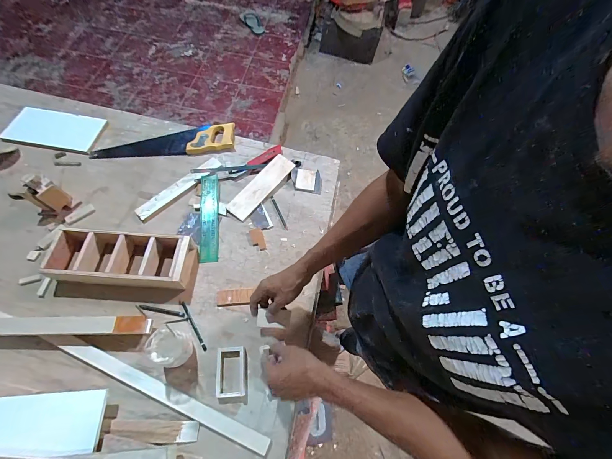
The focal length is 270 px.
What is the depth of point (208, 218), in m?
0.723
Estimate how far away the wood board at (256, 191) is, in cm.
77.3
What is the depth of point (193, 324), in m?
0.598
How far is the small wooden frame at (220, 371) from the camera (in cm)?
56.0
